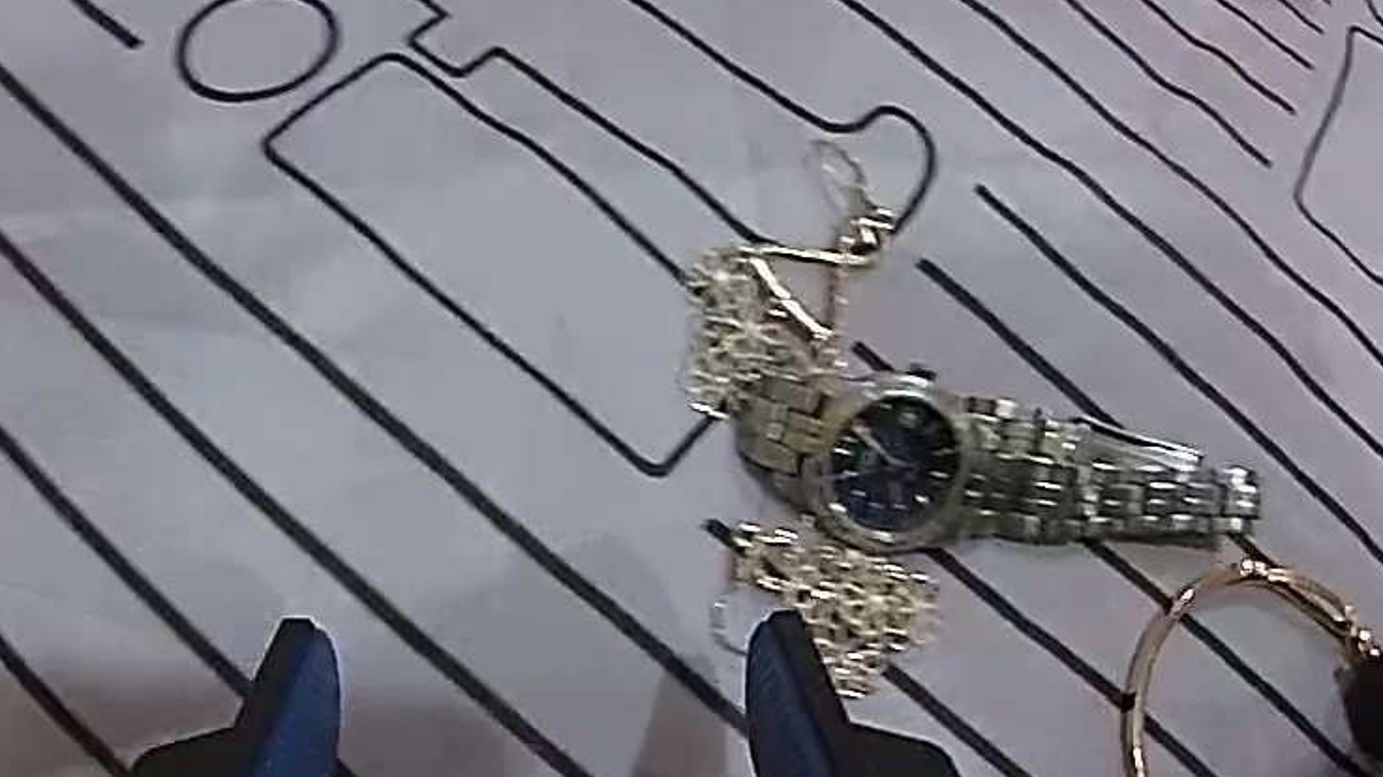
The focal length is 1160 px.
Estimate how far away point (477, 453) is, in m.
0.151
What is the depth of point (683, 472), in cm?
15.4
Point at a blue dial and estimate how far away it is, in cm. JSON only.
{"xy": [894, 464], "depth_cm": 15.0}
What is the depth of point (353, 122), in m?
0.172
